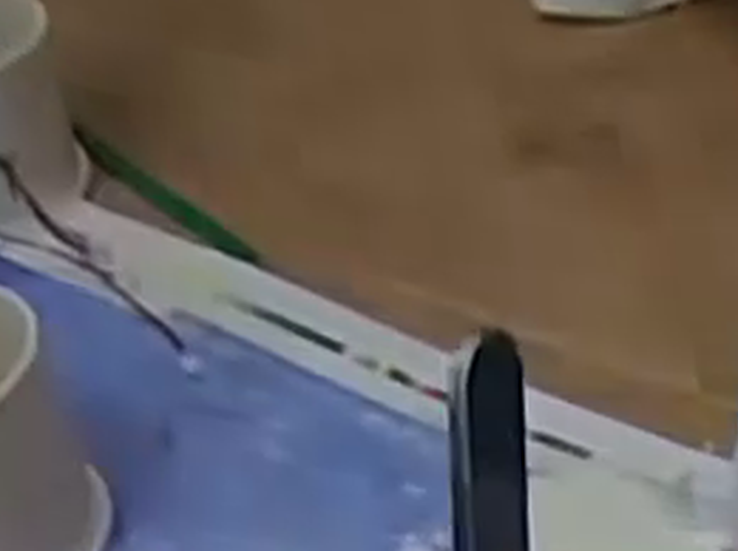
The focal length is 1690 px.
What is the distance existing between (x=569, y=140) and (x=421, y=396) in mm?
107

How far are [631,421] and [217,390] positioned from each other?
0.309ft

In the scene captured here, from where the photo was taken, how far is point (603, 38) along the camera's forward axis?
50.1cm

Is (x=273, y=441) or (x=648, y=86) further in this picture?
(x=648, y=86)

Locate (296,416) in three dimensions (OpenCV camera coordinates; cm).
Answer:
(-1.6, 3.1, 37.7)

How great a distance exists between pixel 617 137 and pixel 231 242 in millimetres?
110

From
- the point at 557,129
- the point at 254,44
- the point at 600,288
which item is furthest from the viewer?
the point at 254,44

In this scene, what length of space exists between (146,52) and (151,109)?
3.0cm

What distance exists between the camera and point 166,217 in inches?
17.38

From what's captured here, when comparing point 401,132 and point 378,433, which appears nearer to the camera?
point 378,433

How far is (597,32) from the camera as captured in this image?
503 mm

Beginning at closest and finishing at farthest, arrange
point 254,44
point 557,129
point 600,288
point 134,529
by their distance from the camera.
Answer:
1. point 134,529
2. point 600,288
3. point 557,129
4. point 254,44

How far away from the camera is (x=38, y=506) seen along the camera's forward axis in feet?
1.131

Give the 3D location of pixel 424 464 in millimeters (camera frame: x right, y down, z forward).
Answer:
(12, 40, 360)

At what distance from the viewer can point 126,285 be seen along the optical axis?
41.6cm

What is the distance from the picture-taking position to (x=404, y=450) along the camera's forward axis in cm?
36.4

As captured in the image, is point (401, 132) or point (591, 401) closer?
point (591, 401)

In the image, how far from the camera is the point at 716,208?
42.2 cm

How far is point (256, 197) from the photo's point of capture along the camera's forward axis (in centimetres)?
45.2

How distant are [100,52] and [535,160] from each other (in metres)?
0.145

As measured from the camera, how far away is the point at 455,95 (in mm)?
474

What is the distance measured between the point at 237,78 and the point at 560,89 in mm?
97

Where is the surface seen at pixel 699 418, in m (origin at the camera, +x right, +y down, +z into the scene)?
(0.071, 0.031, 0.363)
